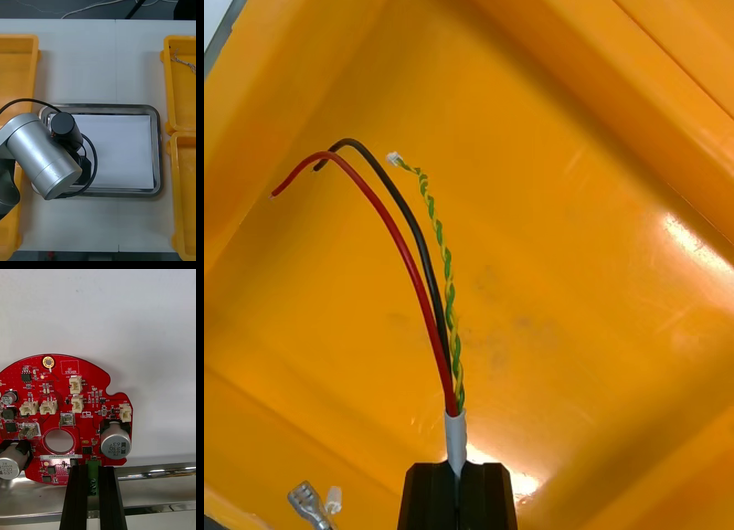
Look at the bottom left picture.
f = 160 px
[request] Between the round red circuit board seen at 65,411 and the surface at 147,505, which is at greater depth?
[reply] surface at 147,505
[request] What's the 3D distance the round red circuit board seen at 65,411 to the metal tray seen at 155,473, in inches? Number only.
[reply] 4.1
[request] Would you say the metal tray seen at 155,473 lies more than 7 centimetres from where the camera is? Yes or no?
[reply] Yes.
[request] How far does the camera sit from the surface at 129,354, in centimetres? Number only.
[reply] 10.7
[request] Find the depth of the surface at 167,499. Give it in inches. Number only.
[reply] 5.1
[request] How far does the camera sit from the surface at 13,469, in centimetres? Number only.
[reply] 8.6
